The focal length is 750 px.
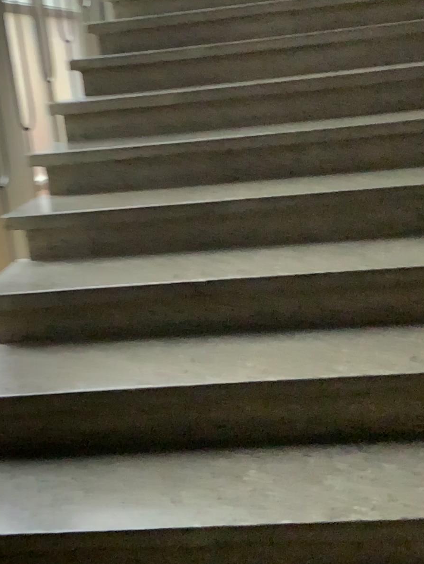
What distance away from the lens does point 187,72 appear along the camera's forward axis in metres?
3.05

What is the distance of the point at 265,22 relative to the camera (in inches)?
126

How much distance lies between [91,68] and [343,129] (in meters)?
1.24

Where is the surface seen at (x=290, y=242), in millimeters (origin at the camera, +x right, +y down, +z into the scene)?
(237, -120, 2283)

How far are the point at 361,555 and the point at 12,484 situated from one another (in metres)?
0.77

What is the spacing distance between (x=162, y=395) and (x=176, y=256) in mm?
534

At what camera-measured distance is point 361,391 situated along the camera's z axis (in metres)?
1.78

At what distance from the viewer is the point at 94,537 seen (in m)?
1.56

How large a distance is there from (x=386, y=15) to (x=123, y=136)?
4.00 ft

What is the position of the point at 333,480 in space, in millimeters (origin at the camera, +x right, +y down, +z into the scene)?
(251, 410, 1617)

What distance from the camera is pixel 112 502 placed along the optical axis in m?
1.62

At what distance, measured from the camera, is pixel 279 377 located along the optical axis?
178cm

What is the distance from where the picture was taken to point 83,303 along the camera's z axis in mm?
2092

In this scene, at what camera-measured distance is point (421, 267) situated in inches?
77.9

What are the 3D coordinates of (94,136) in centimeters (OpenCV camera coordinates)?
(-46, -57, 289)

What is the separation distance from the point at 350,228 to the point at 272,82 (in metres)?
0.90

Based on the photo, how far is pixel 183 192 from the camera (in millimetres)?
2392

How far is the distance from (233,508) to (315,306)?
0.66 m
